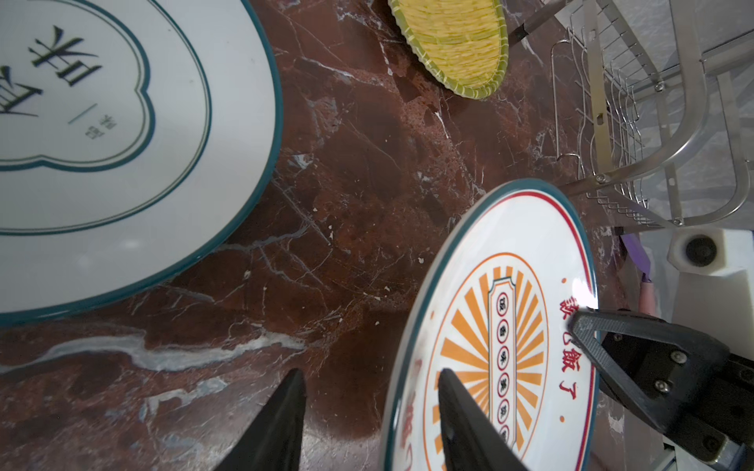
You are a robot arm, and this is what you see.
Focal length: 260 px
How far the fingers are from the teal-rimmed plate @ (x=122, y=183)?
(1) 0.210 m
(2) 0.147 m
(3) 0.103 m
(2)
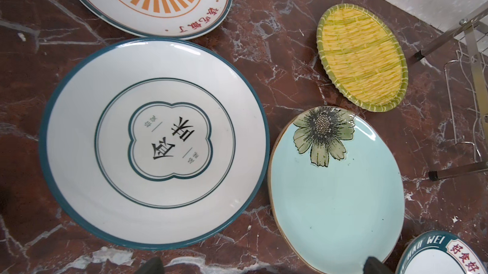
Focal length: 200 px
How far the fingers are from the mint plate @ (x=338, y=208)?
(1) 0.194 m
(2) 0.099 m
(1)
